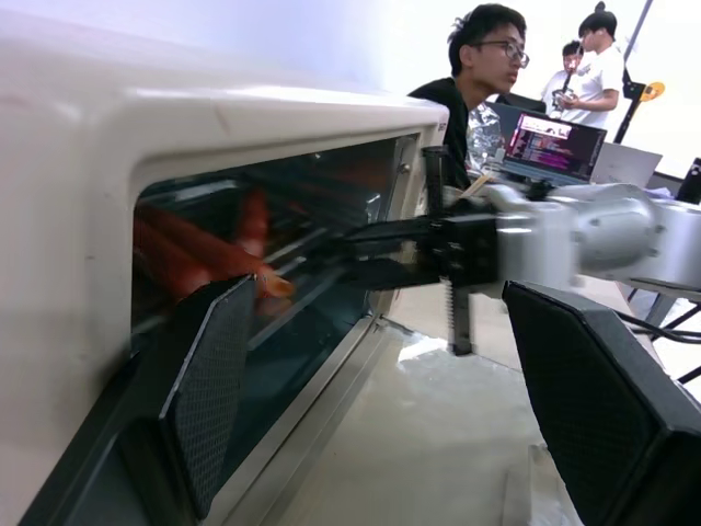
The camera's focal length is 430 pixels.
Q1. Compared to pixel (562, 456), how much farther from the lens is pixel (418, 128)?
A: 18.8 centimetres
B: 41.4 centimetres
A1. A

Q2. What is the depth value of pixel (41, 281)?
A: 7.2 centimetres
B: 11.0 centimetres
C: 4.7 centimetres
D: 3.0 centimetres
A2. A

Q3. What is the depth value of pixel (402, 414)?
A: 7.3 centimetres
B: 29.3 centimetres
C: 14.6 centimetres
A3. B

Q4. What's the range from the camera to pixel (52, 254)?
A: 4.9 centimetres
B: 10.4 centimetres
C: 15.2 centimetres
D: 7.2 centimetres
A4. D

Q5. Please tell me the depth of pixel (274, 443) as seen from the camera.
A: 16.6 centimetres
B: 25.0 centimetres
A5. B

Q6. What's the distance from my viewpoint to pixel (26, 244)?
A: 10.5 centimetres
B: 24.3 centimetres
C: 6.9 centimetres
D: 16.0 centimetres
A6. C

